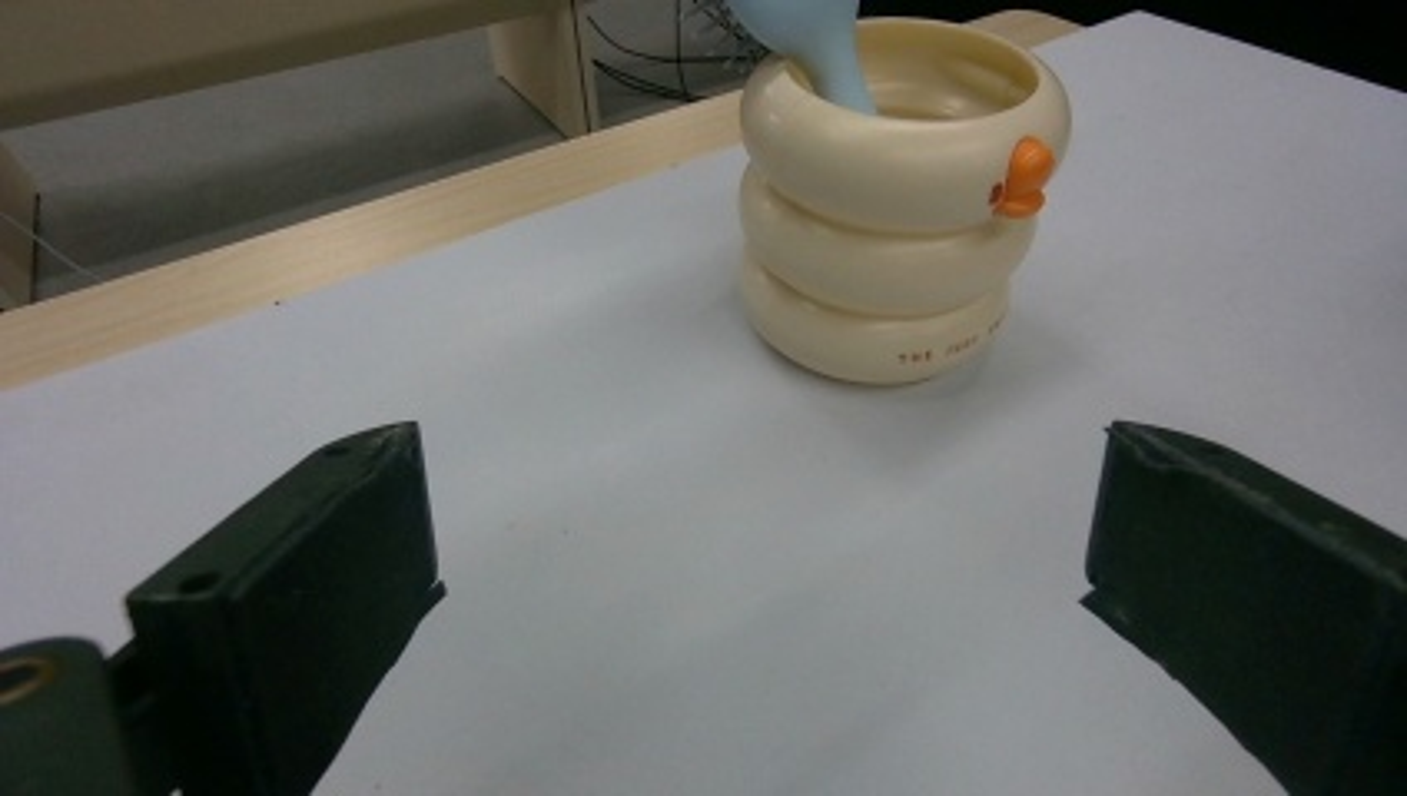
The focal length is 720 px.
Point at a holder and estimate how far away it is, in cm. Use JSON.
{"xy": [900, 200], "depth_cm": 20.4}
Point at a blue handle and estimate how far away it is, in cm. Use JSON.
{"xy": [821, 51], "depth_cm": 22.8}
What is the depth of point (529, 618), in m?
0.21
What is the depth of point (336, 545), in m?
0.07
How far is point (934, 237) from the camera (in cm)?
21.8
